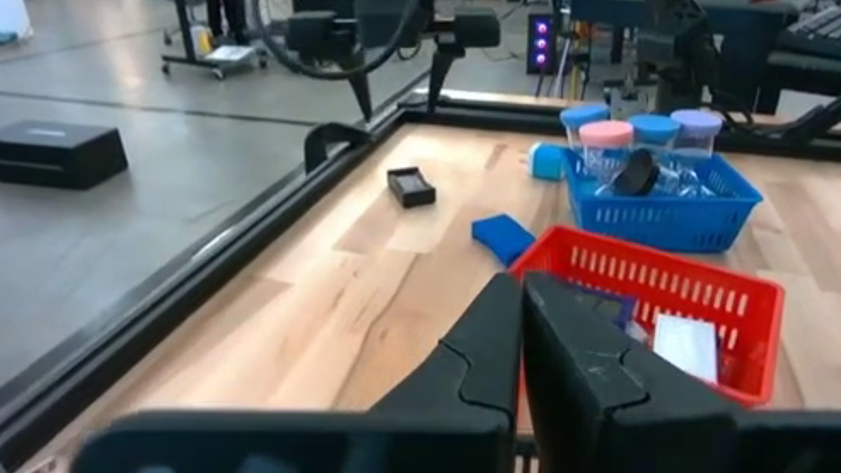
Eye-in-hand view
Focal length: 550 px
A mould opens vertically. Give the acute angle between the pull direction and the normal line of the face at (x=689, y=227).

about 83 deg

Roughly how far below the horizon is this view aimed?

about 31 deg

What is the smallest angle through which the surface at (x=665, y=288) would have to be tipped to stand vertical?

about 12 deg

